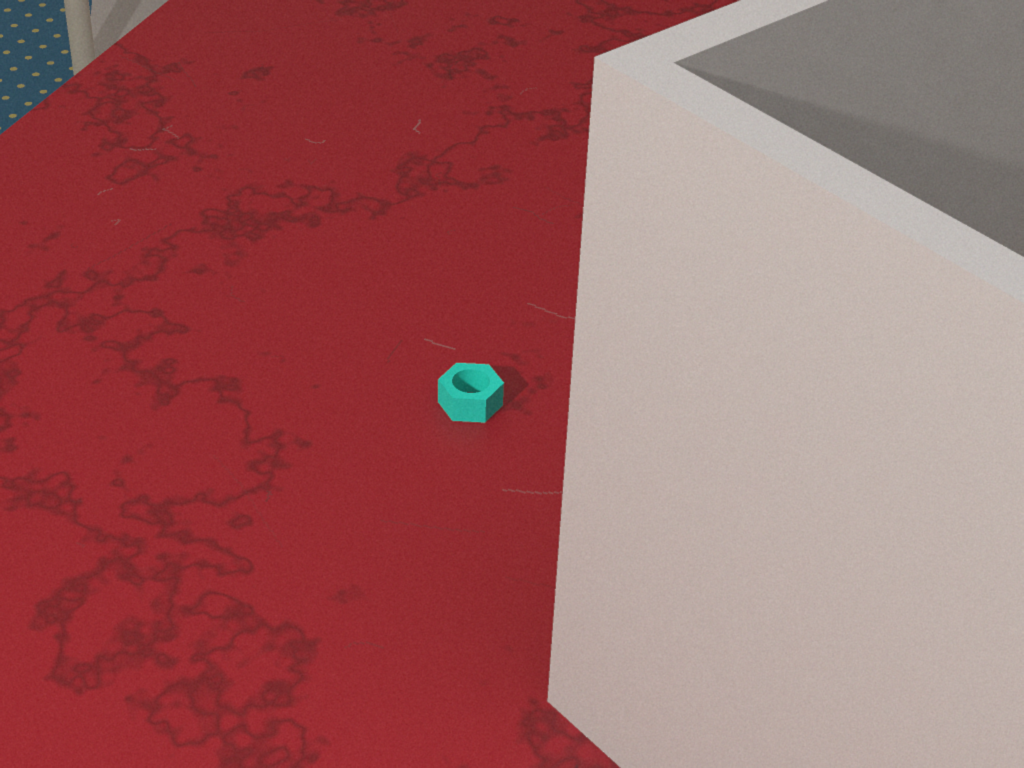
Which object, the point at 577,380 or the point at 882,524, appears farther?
the point at 577,380

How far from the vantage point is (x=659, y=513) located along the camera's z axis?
35.2 centimetres

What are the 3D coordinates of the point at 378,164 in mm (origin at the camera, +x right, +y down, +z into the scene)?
(-45, -75, 602)

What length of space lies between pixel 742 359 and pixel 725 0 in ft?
1.40

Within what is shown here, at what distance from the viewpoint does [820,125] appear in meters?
0.35

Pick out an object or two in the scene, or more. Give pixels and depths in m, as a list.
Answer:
- nut [470, 392]: 0.507 m

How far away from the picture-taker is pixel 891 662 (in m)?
0.31

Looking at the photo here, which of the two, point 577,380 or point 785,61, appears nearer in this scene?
point 785,61

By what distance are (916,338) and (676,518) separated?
0.274 ft

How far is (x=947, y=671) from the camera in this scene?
0.994 ft

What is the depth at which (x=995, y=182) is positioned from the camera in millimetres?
414

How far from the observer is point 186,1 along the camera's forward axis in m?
0.69

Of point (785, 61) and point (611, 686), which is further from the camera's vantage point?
point (611, 686)

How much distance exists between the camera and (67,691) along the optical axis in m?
0.41

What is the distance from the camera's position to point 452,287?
548mm

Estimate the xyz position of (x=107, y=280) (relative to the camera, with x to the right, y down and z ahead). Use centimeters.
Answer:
(-12.4, -3.2, 54.4)

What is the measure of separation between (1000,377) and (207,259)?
33.6cm

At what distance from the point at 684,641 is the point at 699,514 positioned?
0.115 feet
